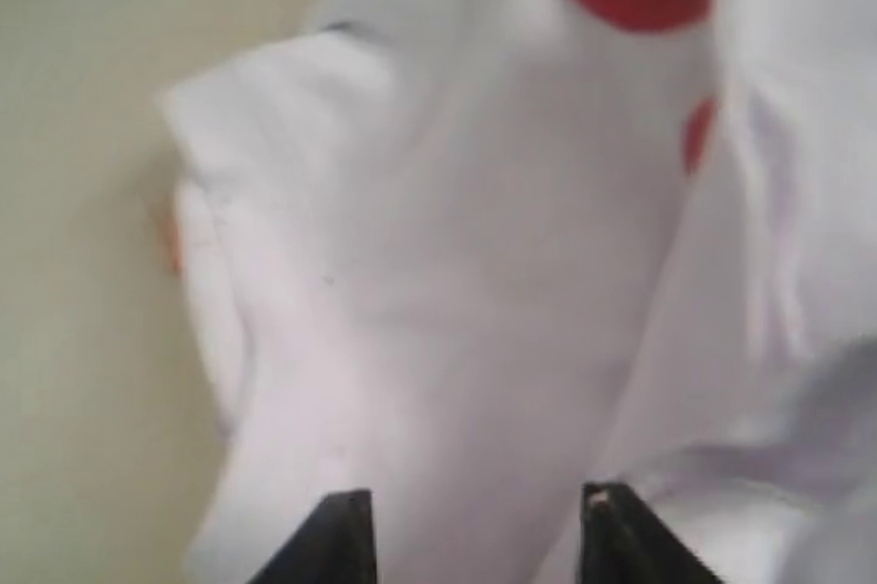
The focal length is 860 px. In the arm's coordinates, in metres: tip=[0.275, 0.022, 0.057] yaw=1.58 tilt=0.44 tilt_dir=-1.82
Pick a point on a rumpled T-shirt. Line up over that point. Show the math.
Rumpled T-shirt: pixel (485, 292)
Where the gripper would land: (619, 385)
Offset right in the picture ≈ -0.034 m
Offset up in the picture ≈ 0.018 m
Picture right, in the arm's axes = (cos(yaw), sin(yaw)) = (cos(1.58), sin(1.58)) = (-0.009, 1.000)
Picture up, in the arm's axes = (-sin(yaw), cos(yaw)) = (-1.000, -0.009)
Move = offset right × picture right + offset up × picture up = -0.034 × (-0.009, 1.000) + 0.018 × (-1.000, -0.009) = (-0.018, -0.034) m
Goal = tip + move = (0.275, 0.022) + (-0.018, -0.034) = (0.257, -0.012) m
Distance to move = √((-0.018)² + (-0.034)²) = 0.038 m
Lined up before the move (within 0.02 m)? 0.038 ≥ 0.02, so no
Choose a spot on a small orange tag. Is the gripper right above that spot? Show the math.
Small orange tag: pixel (171, 243)
Where the gripper would land: (619, 385)
Offset right in the picture ≈ -0.131 m
Offset up in the picture ≈ 0.022 m
Picture right, in the arm's axes = (cos(yaw), sin(yaw)) = (cos(1.58), sin(1.58)) = (-0.009, 1.000)
Picture up, in the arm's axes = (-sin(yaw), cos(yaw)) = (-1.000, -0.009)
Move = offset right × picture right + offset up × picture up = -0.131 × (-0.009, 1.000) + 0.022 × (-1.000, -0.009) = (-0.021, -0.131) m
Goal = tip + move = (0.275, 0.022) + (-0.021, -0.131) = (0.254, -0.109) m
Distance to move = √((-0.021)² + (-0.131)²) = 0.133 m
Lined up (within 0.02 m)? 0.133 ≥ 0.02, so no
